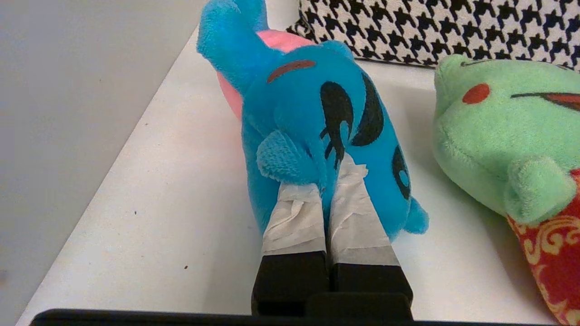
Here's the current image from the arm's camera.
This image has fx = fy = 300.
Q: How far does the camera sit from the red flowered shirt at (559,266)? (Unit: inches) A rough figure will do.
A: roughly 6 in
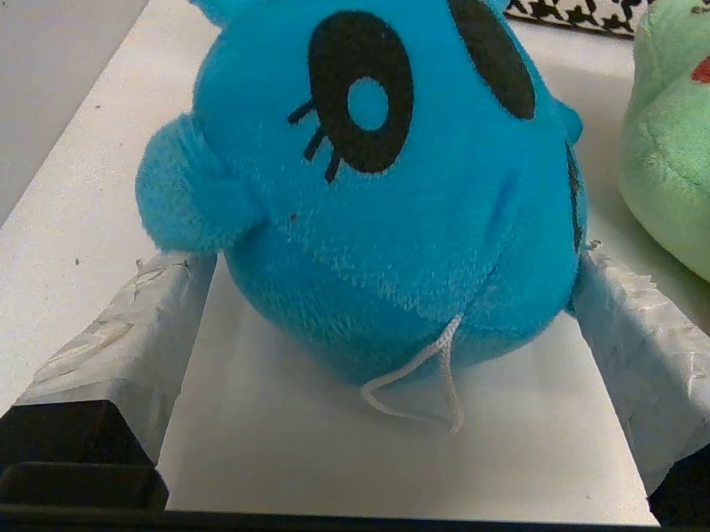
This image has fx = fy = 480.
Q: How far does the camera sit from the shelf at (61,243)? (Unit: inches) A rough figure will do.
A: roughly 8 in
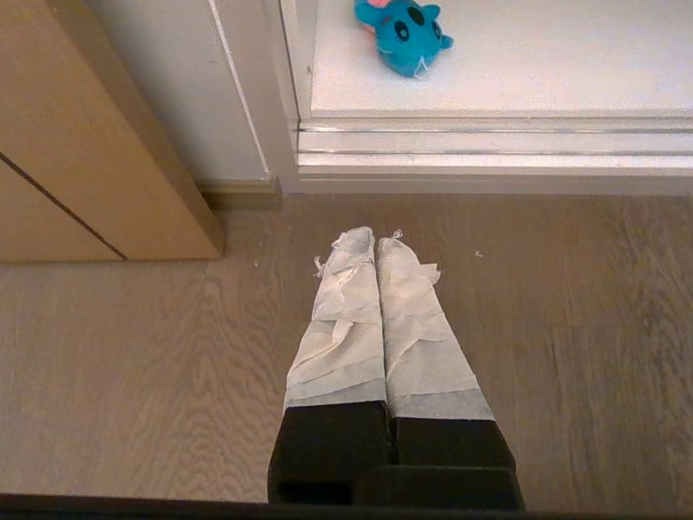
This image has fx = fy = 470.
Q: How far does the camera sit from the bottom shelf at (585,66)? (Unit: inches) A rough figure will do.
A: roughly 30 in
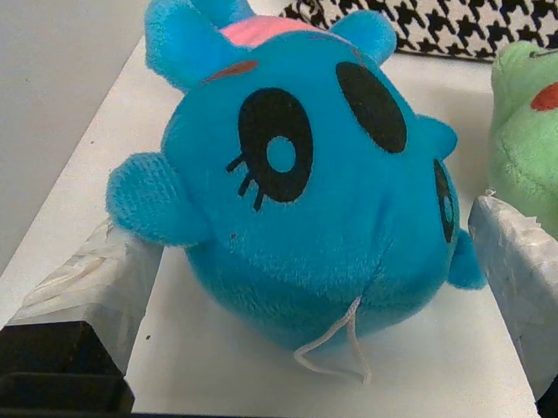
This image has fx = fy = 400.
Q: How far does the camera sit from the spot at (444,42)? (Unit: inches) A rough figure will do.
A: roughly 13 in
